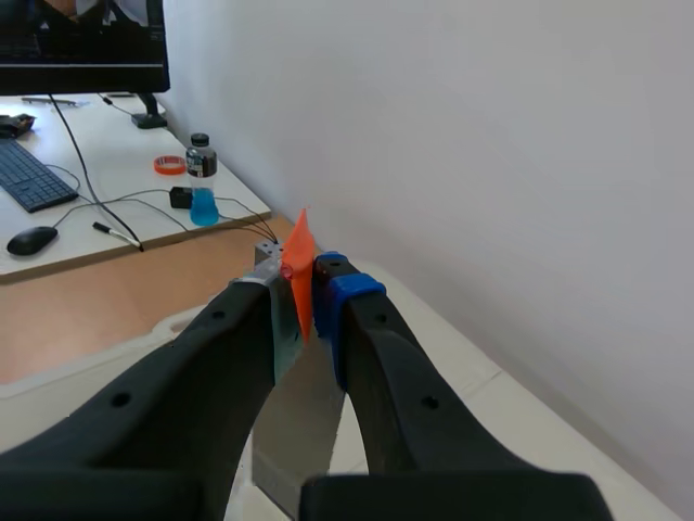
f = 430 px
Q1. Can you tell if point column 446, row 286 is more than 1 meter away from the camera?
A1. nope

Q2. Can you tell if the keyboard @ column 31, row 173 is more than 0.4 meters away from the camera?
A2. yep

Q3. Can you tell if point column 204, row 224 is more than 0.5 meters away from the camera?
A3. yep

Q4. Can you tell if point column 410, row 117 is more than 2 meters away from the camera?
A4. nope

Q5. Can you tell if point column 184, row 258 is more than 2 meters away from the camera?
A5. nope

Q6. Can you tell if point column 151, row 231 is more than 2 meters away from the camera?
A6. nope

